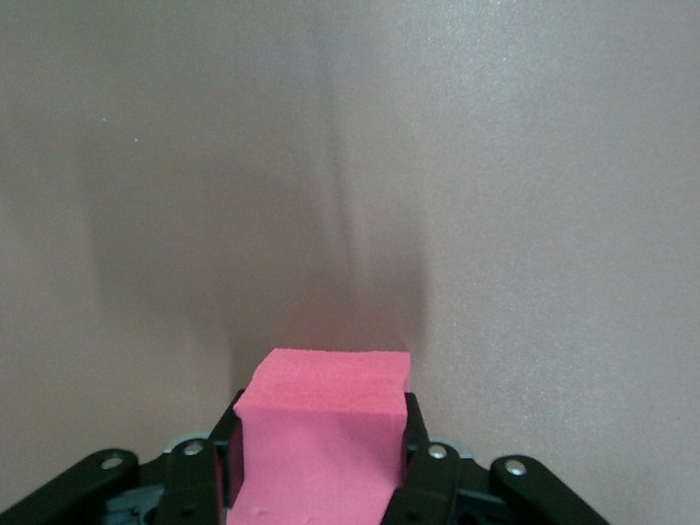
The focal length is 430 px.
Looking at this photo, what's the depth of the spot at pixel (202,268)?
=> 18.7 cm
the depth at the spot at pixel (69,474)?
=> 10.3 cm
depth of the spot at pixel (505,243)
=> 17.3 cm
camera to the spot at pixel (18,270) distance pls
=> 19.5 cm
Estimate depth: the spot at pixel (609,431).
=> 17.7 cm
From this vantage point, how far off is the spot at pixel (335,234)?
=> 17.9 cm
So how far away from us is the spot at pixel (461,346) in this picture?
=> 17.9 cm
